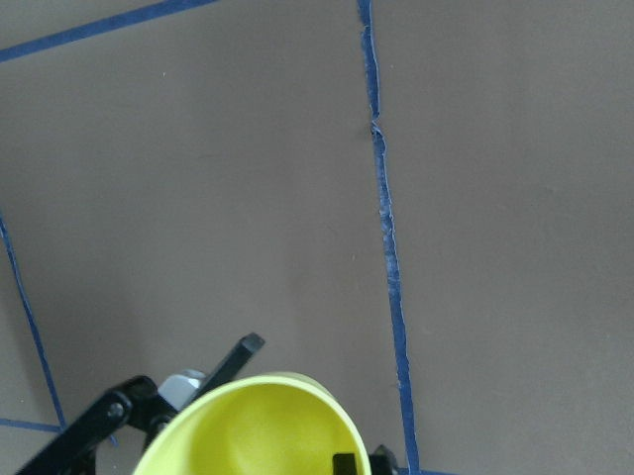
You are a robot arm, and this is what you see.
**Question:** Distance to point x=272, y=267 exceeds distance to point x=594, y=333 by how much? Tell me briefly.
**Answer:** 6.8 centimetres behind.

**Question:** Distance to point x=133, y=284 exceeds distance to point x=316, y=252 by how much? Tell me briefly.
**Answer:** 6.9 centimetres behind.

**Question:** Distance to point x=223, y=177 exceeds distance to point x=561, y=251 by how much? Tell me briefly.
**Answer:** 6.8 centimetres behind.

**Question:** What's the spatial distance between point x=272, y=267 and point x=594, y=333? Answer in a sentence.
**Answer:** They're about 23.7 centimetres apart.

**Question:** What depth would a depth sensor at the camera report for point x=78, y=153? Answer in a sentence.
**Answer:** Its depth is about 41.2 centimetres.

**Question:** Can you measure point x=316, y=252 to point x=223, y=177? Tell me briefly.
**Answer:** About 9.7 centimetres, straight-line.

